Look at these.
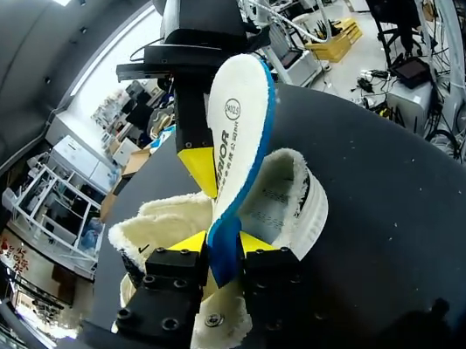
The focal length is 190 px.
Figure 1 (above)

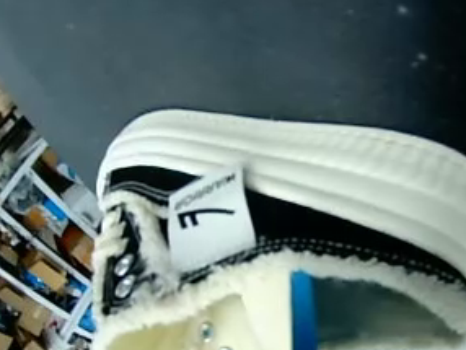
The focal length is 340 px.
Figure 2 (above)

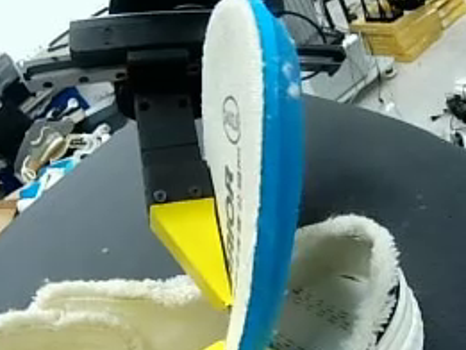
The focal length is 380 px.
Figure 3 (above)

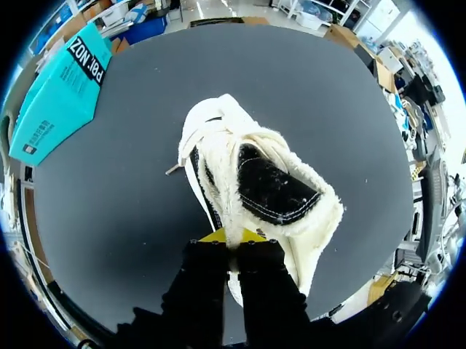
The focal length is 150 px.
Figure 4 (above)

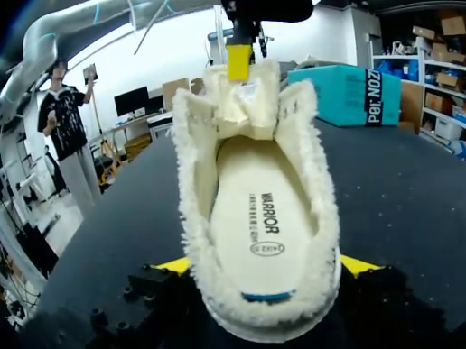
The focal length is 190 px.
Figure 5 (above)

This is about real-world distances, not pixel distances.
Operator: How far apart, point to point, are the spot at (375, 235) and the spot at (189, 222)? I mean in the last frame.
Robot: 5.1 inches
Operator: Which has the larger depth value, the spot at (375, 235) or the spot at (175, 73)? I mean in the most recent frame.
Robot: The spot at (175, 73)
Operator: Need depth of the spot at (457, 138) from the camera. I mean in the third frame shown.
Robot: 46.5 inches
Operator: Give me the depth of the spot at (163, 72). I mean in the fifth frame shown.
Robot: 111.7 inches
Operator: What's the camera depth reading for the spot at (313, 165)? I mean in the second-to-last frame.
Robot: 8.1 inches
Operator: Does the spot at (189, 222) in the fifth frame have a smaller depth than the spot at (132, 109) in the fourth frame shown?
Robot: Yep
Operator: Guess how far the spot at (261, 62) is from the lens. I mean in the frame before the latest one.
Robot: 9.2 inches
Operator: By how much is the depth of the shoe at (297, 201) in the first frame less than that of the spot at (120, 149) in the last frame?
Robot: 123.9 inches
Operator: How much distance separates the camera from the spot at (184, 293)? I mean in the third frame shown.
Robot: 5.0 inches
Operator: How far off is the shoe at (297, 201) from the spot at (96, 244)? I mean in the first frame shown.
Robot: 132.8 inches
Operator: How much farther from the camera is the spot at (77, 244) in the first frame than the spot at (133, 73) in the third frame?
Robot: 70.9 inches
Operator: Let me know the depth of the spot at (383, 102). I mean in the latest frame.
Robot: 13.4 inches
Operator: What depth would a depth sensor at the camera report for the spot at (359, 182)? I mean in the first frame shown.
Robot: 5.3 inches
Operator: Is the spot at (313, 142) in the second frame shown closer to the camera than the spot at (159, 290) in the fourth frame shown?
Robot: Yep
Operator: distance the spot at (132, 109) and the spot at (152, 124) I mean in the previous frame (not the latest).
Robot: 2.3 inches
